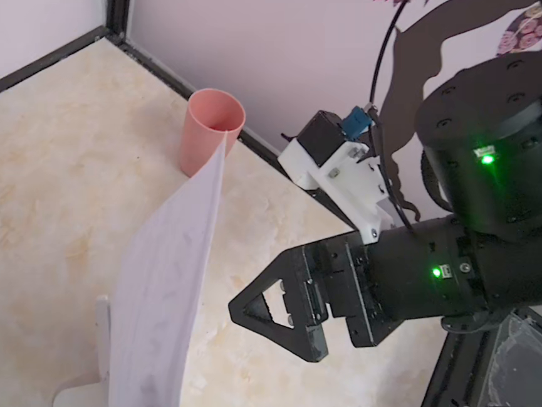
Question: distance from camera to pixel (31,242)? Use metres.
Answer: 0.463 m

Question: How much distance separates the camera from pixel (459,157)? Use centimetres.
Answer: 22.6 cm

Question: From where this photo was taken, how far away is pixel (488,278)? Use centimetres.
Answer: 26.4 cm

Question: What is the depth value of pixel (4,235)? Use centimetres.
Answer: 45.3 cm

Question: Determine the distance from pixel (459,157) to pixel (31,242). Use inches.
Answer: 17.7 in

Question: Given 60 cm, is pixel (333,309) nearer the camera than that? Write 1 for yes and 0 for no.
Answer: 1

